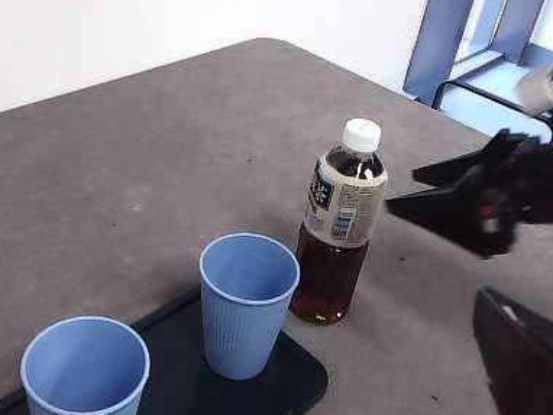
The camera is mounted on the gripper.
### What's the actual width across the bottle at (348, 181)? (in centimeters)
approximately 6.1 centimeters

